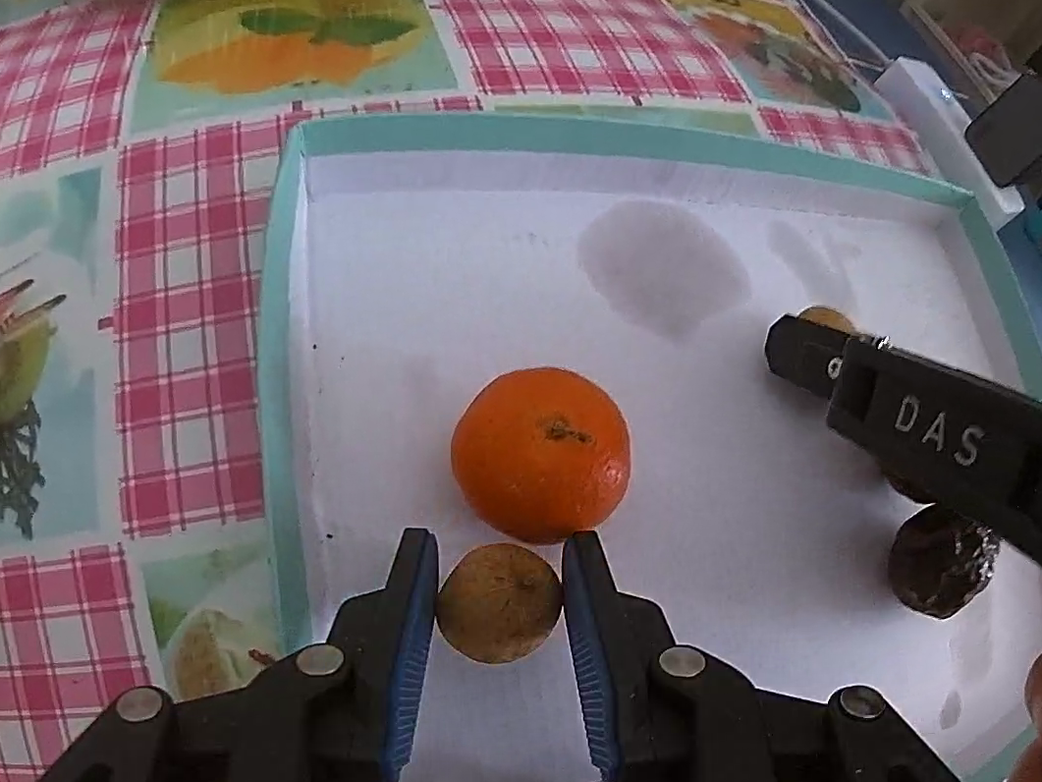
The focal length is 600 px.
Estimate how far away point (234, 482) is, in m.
0.138
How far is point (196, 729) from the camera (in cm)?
6.6
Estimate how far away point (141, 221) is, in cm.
15.5
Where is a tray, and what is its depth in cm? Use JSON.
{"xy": [435, 256], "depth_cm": 16.7}
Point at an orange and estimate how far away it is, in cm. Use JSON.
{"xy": [539, 451], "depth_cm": 11.9}
